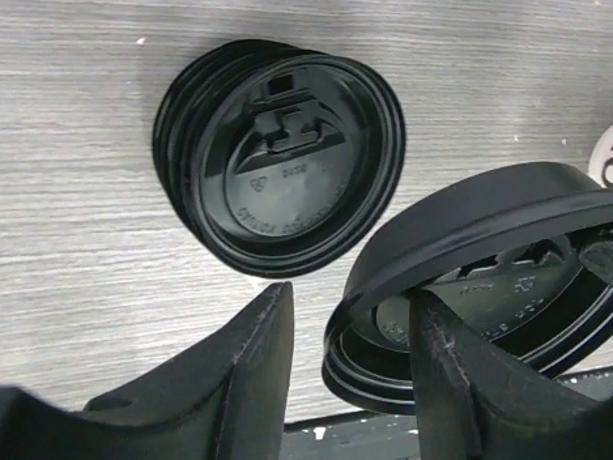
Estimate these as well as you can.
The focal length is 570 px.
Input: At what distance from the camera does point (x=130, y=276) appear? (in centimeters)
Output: That's 29cm.
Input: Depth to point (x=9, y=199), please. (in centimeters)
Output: About 26cm from the camera.
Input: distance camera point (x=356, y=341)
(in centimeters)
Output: It's roughly 15cm from the lens.
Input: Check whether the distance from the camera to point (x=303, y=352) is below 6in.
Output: no
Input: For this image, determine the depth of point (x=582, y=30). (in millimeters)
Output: It's roughly 301mm from the lens.
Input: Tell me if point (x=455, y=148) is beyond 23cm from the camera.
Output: yes
